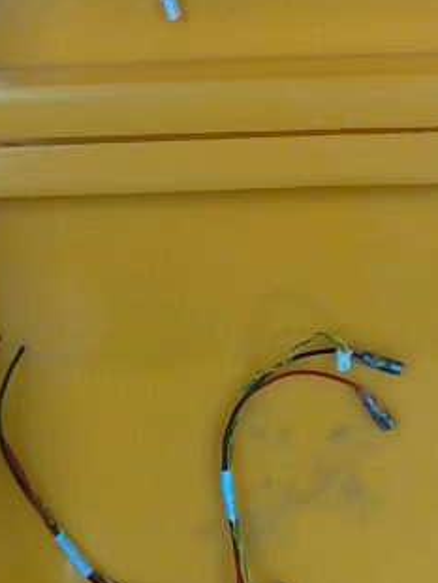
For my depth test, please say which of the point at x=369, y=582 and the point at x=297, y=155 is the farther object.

the point at x=369, y=582

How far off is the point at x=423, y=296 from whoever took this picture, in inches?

11.3 in

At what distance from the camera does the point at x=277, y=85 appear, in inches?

8.2 in

